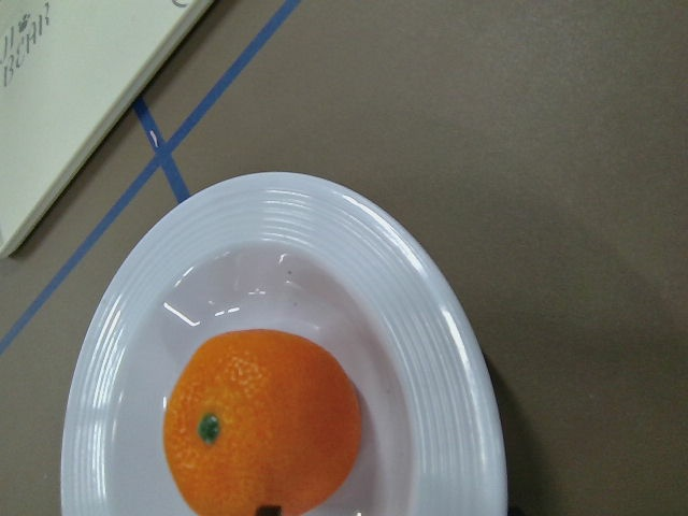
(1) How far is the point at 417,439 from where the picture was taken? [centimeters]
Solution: Roughly 16.0cm
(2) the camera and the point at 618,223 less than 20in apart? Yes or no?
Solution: Yes
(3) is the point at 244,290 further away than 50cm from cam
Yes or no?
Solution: No
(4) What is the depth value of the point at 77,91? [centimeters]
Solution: Roughly 38.8cm
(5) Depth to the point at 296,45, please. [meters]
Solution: Roughly 0.273m
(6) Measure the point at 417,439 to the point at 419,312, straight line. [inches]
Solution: Roughly 1.6in
